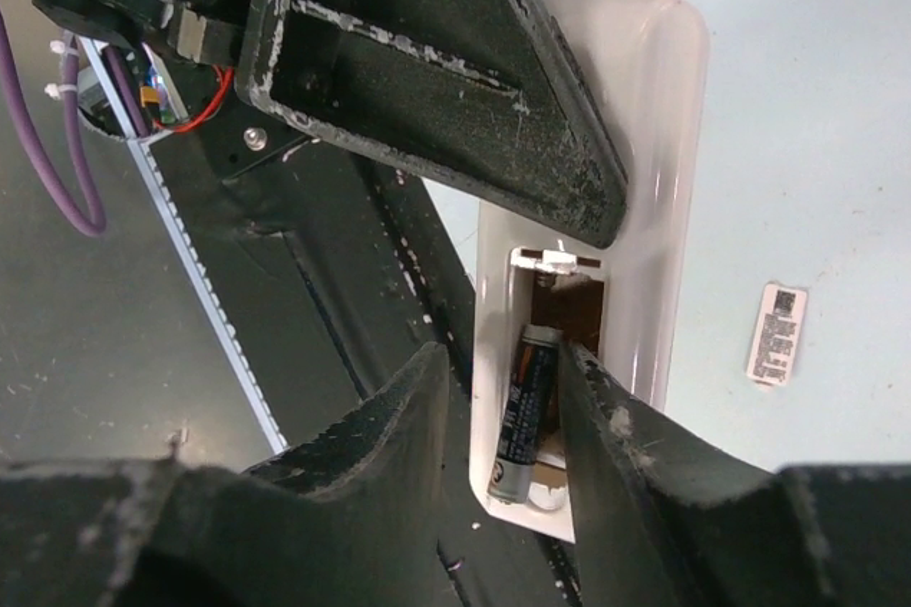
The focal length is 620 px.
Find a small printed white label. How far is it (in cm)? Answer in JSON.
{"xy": [781, 310], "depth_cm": 35.4}
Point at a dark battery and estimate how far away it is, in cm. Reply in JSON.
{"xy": [532, 380], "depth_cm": 14.8}
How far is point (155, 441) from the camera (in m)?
0.398
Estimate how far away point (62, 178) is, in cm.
40.3
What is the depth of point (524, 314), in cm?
15.2
